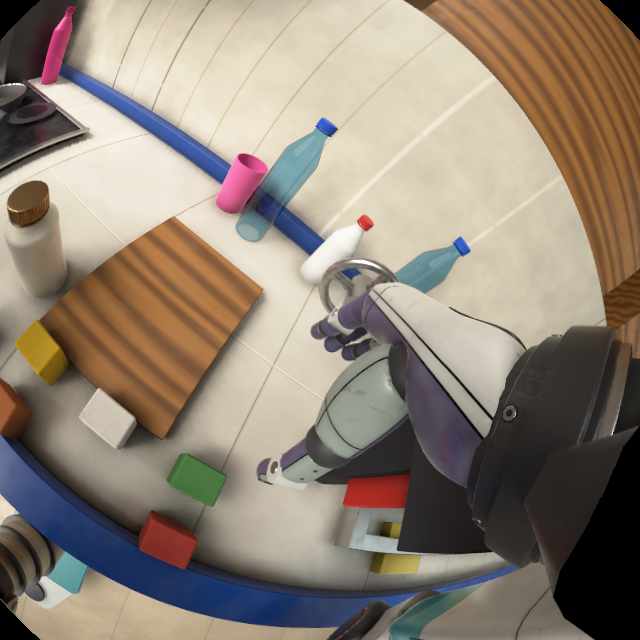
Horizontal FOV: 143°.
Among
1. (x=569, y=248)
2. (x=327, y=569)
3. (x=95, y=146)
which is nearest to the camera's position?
(x=327, y=569)

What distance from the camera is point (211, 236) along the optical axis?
16.66 inches

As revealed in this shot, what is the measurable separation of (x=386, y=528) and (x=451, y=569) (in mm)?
345

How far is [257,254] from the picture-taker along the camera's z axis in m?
0.476

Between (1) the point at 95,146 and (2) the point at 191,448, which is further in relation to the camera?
(1) the point at 95,146

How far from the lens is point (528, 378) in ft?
0.133

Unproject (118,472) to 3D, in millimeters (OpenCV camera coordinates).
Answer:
(-217, 164, 180)

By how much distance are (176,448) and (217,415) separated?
0.070 metres

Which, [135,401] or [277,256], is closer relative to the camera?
[135,401]

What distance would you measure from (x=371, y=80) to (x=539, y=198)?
0.408 m

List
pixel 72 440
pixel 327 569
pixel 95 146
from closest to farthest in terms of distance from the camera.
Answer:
pixel 72 440 < pixel 327 569 < pixel 95 146

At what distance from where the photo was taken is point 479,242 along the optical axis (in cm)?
46.6

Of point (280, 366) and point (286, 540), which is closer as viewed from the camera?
point (286, 540)

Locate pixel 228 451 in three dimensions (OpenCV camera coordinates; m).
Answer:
(-0.114, 0.164, 0.276)

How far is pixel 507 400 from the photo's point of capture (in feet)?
0.140

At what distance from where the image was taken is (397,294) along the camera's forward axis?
0.105 meters

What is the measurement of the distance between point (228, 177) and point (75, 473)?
0.522m

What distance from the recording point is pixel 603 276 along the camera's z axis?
15.14 inches

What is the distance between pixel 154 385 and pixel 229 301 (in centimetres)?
16.7

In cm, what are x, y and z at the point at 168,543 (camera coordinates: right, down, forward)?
(-14.1, 20.8, 14.3)

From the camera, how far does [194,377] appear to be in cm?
27.8

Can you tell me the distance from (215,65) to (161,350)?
60.5cm

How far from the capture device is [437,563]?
0.351 m
